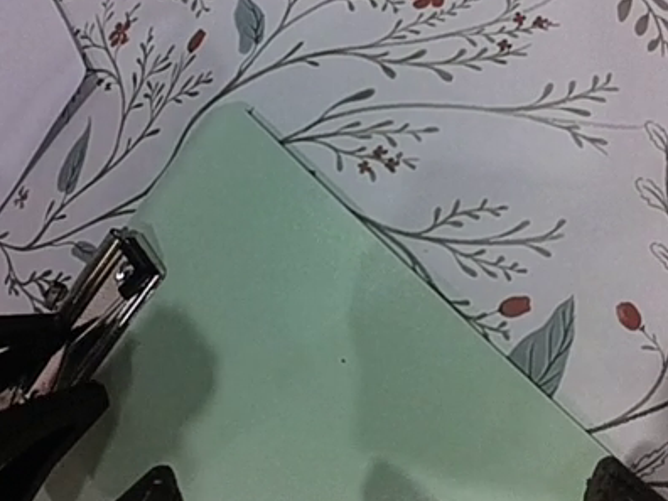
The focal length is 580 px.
### Can you estimate how far the surface at (284,34) is from the surface at (545,400) in centimeters? A rough figure will do. Digits only.
14

### Is the surface at (284,34) further away from the camera than the surface at (304,457)? Reply YES or NO.
YES

### the surface at (107,410) further than 50 centimetres from cam
Reply YES or NO.
NO

